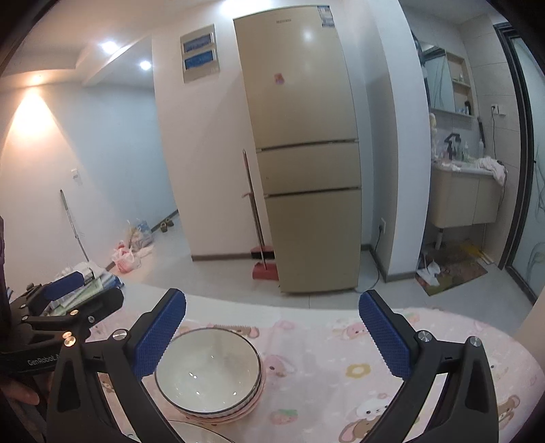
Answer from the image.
Tell me the distance from the viewpoint to the spot at pixel (96,247). Use meters. Roughly is fine. Just the number.
=> 1.8
At what distance from the camera does the spot at pixel (127,113) appear (meters)? Roughly is fine. Just the number.
=> 2.2
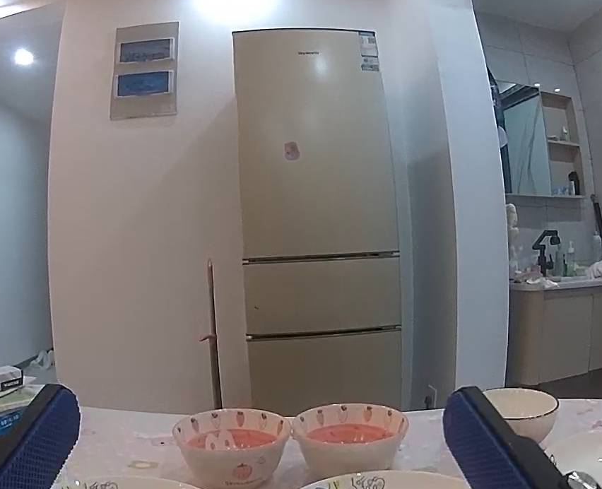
Tell me the distance from the viewpoint to the spot at pixel (565,211). Use meters. Roughly is fine. Just the number.
=> 2.1
At what distance from the camera does the spot at pixel (485,304) appear (meters)? Roughly is fine. Just the number.
=> 1.5
